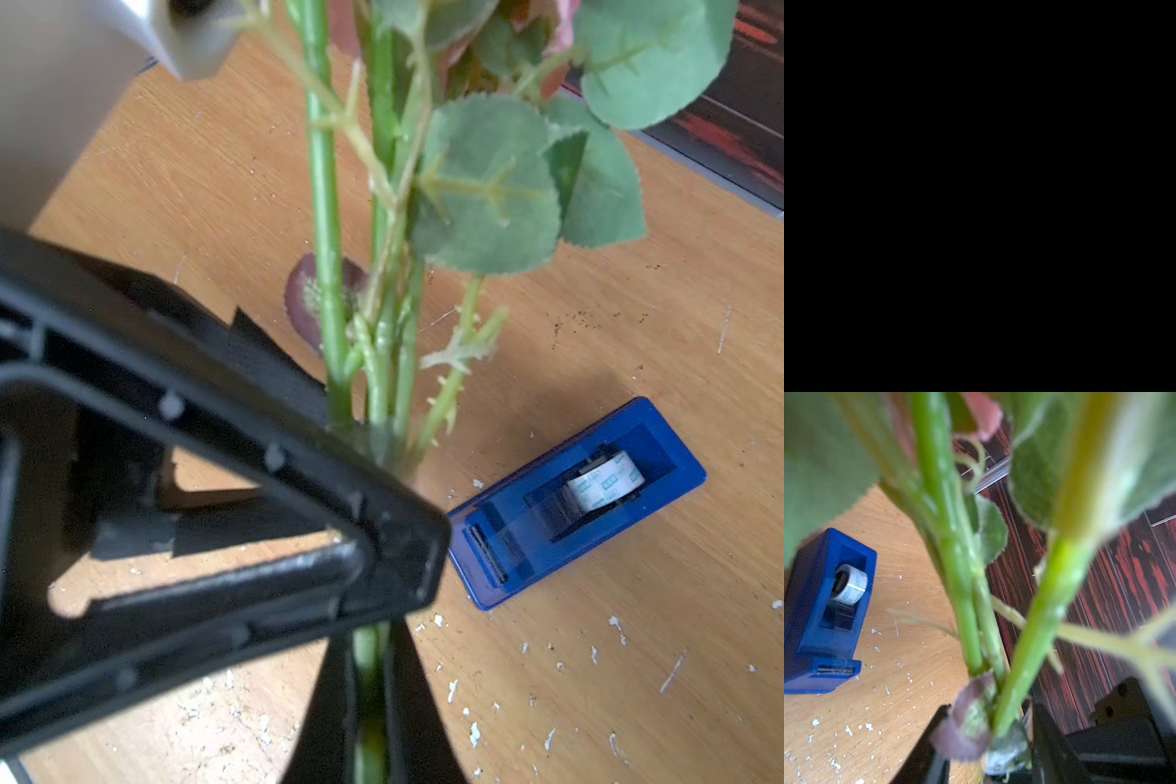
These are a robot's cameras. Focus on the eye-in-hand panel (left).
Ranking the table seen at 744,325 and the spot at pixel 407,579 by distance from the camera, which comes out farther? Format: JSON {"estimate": "table seen at 744,325"}
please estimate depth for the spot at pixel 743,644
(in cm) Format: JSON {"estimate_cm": 30.5}
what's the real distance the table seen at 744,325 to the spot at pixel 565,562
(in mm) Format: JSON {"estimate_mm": 282}
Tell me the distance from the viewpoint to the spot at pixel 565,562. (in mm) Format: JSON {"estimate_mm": 265}
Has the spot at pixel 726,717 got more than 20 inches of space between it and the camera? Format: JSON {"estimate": false}
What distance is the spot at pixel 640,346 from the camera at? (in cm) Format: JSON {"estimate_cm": 38.5}
